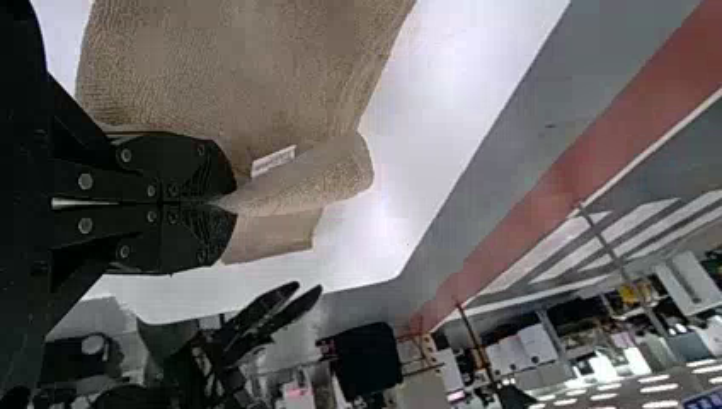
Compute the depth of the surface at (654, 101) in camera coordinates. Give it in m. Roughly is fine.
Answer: approx. 2.16 m
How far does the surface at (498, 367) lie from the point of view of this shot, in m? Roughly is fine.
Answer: approx. 8.71 m
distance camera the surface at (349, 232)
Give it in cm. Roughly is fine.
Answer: approx. 70 cm
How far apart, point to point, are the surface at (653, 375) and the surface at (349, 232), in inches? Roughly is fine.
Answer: approx. 443 in
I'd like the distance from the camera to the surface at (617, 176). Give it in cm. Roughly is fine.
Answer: approx. 300 cm
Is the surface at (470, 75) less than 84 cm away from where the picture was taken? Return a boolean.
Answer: true
